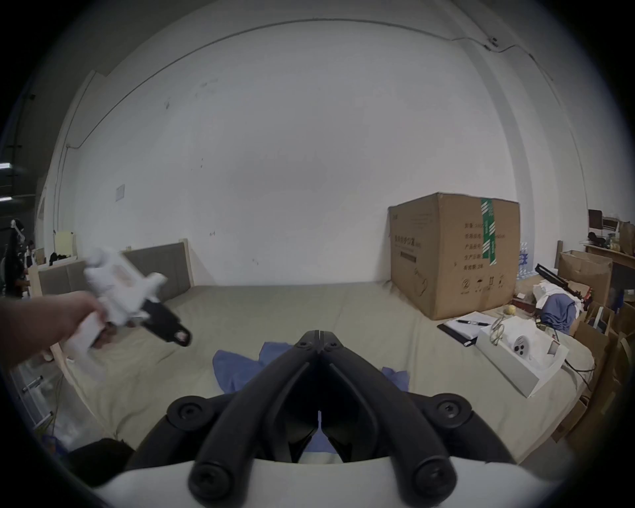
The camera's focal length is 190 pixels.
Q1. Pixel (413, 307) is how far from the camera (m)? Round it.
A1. Roughly 0.76 meters.

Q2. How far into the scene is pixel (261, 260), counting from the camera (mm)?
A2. Roughly 1262 millimeters.

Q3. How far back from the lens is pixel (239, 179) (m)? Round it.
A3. Roughly 1.19 meters.

